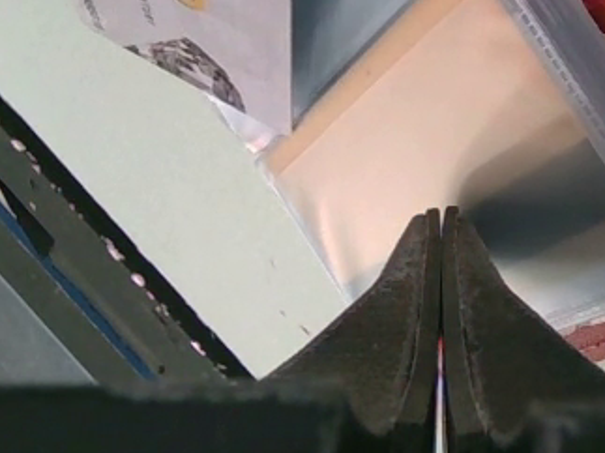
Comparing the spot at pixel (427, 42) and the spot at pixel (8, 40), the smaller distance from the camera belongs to the spot at pixel (427, 42).
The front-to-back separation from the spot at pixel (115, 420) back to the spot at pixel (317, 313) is 8.2 inches.
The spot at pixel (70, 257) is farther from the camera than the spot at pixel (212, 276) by 2.9 inches.
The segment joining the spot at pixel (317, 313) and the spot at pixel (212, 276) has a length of 1.9 inches.
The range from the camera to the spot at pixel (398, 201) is 6.3 inches.
